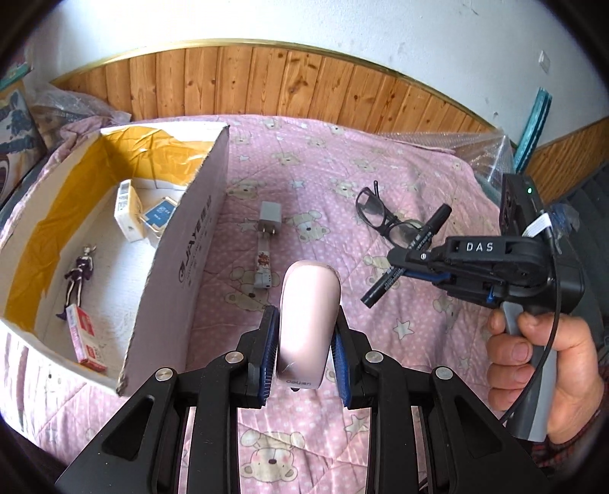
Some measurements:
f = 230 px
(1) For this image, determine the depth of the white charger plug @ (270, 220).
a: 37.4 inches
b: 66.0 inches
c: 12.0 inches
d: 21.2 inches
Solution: c: 12.0 inches
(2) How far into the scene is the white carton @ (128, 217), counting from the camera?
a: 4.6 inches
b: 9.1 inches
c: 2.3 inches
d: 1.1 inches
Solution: b: 9.1 inches
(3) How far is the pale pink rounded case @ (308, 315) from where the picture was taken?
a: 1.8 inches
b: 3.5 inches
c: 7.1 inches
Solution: b: 3.5 inches
